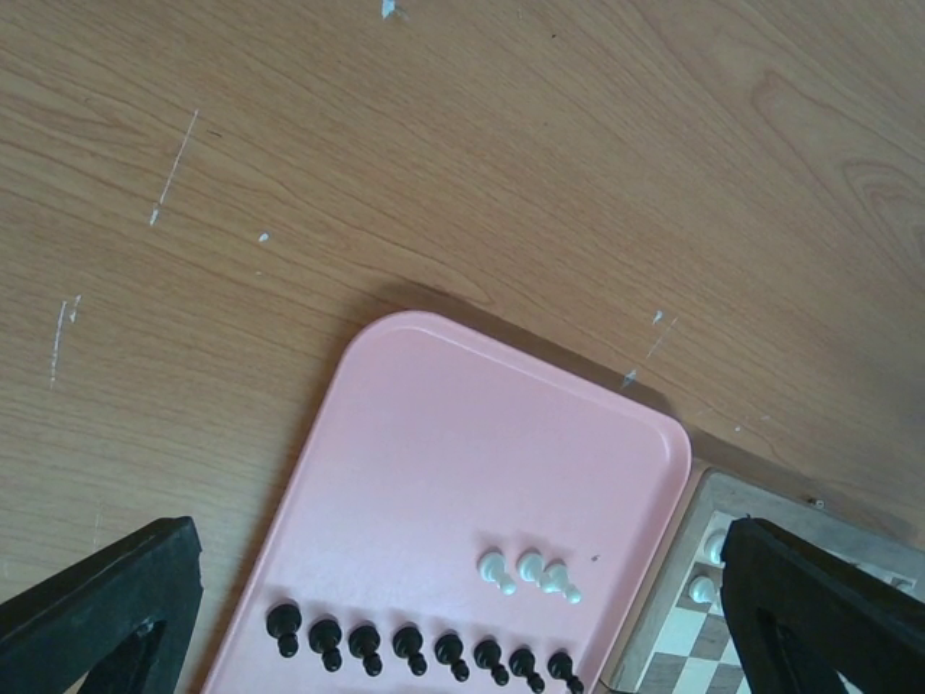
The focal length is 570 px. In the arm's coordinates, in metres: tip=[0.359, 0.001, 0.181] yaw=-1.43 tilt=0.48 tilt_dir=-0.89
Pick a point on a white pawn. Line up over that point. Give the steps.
White pawn: pixel (493, 567)
Going straight down, the gripper lands at: (304, 361)
Error right in the picture ≈ 0.090 m
Error up in the picture ≈ -0.117 m
Picture right, in the arm's axes = (cos(yaw), sin(yaw)) = (cos(-1.43), sin(-1.43)) = (0.140, -0.990)
Picture up, in the arm's axes = (-sin(yaw), cos(yaw)) = (0.990, 0.140)
Move = error right × picture right + error up × picture up = 0.090 × (0.140, -0.990) + (-0.117) × (0.990, 0.140) = (-0.103, -0.105) m
New position = tip + move = (0.359, 0.001) + (-0.103, -0.105) = (0.256, -0.104) m
Length of the move = √((-0.103)² + (-0.105)²) = 0.147 m
Lined up before the move (within 0.02 m)? 0.147 ≥ 0.02, so no
